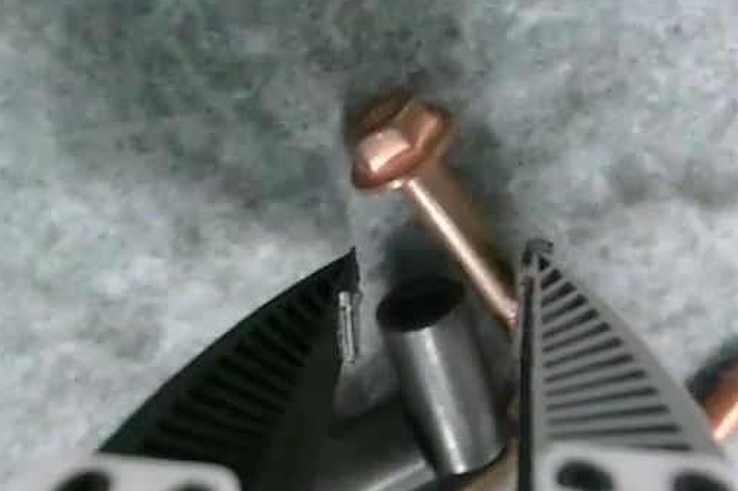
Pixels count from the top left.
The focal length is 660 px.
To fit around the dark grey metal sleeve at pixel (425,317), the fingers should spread 1.6 cm.
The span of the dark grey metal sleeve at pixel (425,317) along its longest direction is 3.6 cm.
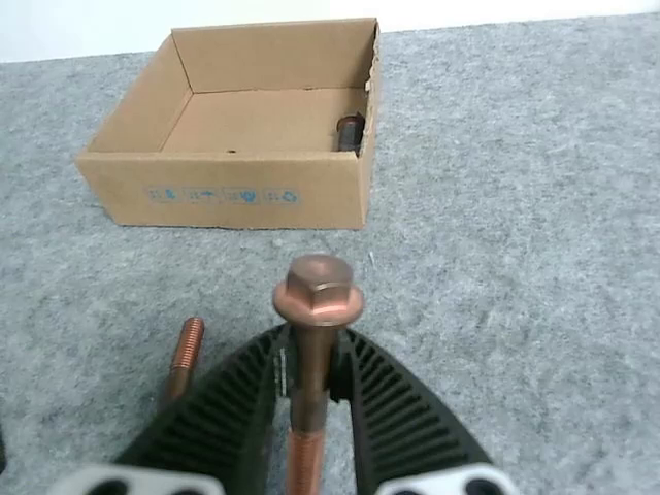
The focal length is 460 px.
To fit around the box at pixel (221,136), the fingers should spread 15.6 cm.
